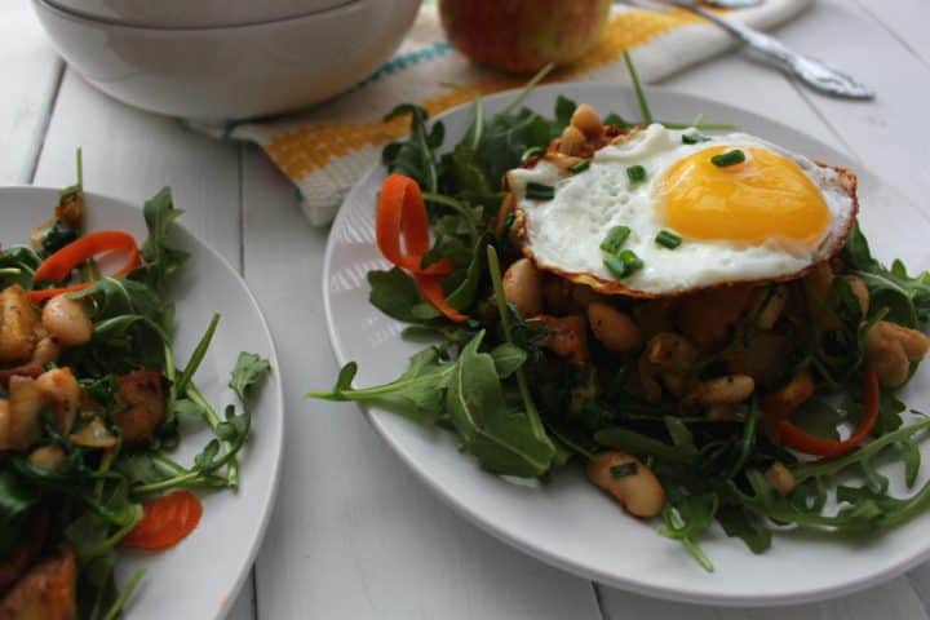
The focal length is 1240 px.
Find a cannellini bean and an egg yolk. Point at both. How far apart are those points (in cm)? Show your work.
Cannellini bean: at (628, 483), depth ≈ 30.8 cm
Egg yolk: at (742, 199), depth ≈ 34.2 cm
Difference across the image ≈ 8.2 cm
Depth difference = 34.2 − 30.8 = 3.4 cm
Distance = √(difference across the image² + depth difference²) = √(8.2² + 3.4²) = 8.9 cm
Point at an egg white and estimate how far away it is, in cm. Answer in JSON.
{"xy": [637, 209], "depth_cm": 36.1}
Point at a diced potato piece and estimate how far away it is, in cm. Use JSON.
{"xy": [141, 406], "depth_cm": 31.5}
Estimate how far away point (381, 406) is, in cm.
32.0
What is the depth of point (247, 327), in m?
0.344
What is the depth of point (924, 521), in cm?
30.2
